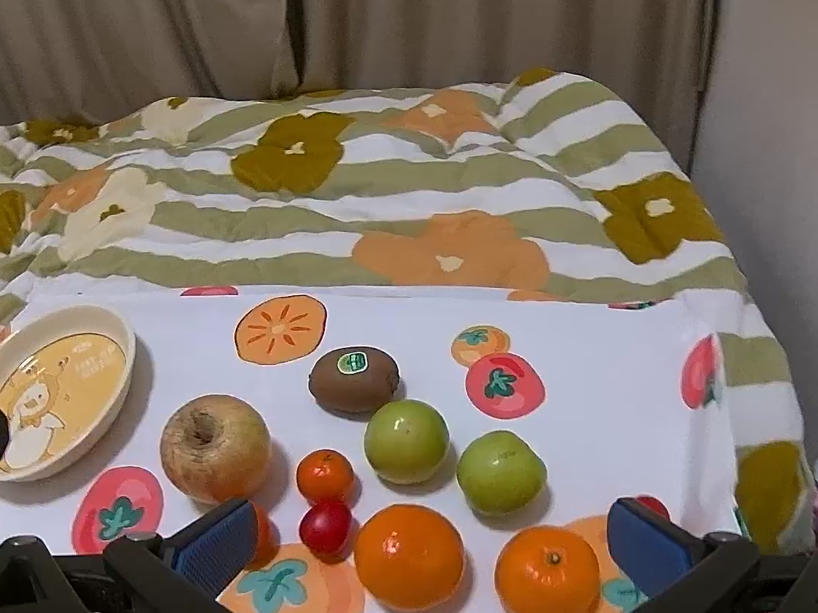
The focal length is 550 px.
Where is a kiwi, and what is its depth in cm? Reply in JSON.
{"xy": [355, 381], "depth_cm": 37.7}
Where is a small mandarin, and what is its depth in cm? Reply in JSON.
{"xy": [325, 476], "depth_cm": 33.4}
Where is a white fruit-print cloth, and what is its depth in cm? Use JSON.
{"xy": [603, 392], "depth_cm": 40.4}
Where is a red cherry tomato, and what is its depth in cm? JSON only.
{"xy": [325, 528], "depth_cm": 31.7}
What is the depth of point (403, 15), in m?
1.154
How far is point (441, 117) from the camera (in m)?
1.086
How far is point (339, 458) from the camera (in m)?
0.345
